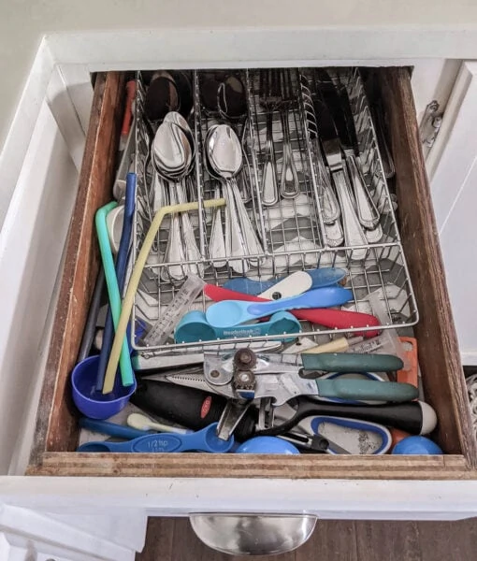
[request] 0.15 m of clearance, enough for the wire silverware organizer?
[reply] no
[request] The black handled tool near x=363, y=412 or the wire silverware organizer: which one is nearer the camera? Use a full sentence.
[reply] Between the black handled tool near x=363, y=412 and the wire silverware organizer, the one more in the foreground is the black handled tool.
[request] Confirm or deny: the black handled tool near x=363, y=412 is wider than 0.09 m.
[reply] no
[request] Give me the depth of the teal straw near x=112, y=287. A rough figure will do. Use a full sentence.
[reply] The teal straw near x=112, y=287 has a depth from the camera of 0.81 m.
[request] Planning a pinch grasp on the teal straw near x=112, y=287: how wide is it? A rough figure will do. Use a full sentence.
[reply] The true width of the teal straw near x=112, y=287 is 0.01 m.
